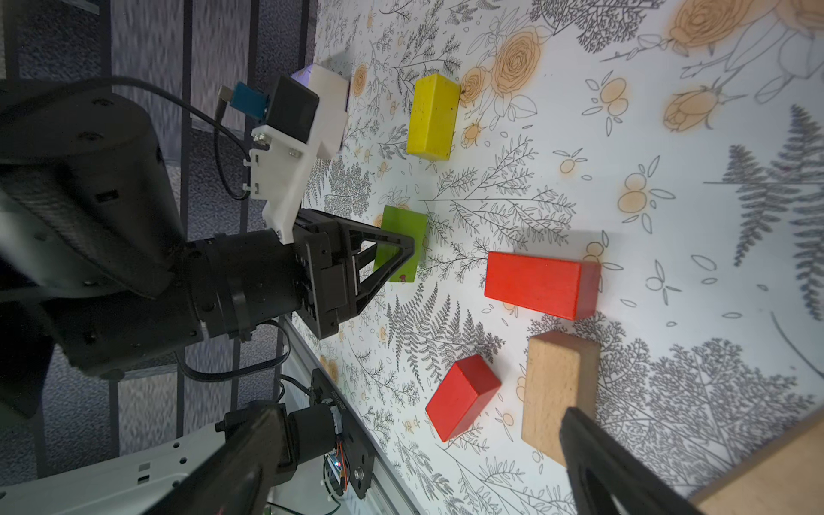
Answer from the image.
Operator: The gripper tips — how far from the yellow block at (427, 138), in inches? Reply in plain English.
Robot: The yellow block at (427, 138) sits 8.2 in from the gripper's fingertips.
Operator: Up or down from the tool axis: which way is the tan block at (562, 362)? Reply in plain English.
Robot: In the end effector's frame, the vertical direction toward the tan block at (562, 362) is down.
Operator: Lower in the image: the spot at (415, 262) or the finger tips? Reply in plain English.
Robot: In the image, the finger tips appear lower than the spot at (415, 262).
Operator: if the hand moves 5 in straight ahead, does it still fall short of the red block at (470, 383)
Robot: no
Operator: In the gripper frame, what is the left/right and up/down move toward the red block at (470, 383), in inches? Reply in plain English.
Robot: The in-plane displacement from the gripper axis to the red block at (470, 383) amounts to 1.5 in to the right and 3.1 in down.
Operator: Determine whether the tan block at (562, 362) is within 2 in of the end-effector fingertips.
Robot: no
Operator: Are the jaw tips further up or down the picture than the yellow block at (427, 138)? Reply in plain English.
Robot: The jaw tips are further down in the picture.
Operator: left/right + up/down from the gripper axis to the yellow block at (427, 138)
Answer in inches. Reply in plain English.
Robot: The alignment correction needed for the yellow block at (427, 138) in the gripper frame is 0.3 in to the right and 2.5 in up.
